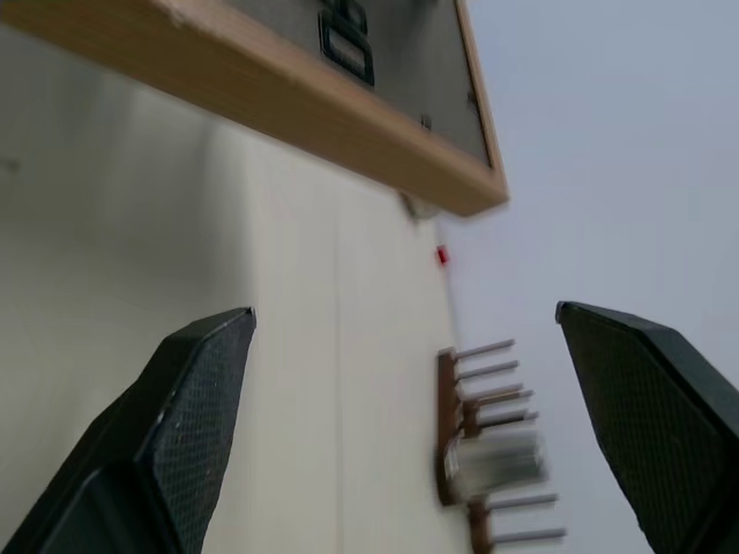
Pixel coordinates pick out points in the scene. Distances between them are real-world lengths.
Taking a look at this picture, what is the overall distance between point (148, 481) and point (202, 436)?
0.55 inches

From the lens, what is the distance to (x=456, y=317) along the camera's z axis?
0.707 meters

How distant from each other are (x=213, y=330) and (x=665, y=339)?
0.250ft

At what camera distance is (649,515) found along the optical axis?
0.072m

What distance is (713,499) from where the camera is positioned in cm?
6.1

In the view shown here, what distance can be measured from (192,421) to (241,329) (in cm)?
2.8

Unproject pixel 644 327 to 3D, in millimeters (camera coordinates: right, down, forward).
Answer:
(49, 9, 78)

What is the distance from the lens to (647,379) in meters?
0.070

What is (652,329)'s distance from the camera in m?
0.077

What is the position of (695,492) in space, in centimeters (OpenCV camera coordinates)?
(4.6, 3.0, 6.2)

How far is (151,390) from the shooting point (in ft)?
0.214

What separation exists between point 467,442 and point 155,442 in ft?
1.476

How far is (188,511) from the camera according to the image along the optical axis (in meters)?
0.066

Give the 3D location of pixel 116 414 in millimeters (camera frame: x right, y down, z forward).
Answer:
(-34, 19, 62)

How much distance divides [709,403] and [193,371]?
7.3cm

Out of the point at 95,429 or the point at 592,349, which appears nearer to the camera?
the point at 95,429

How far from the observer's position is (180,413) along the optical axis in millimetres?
64

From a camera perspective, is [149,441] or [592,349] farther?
[592,349]

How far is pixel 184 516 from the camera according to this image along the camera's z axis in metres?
0.065

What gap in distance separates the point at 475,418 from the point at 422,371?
79 millimetres
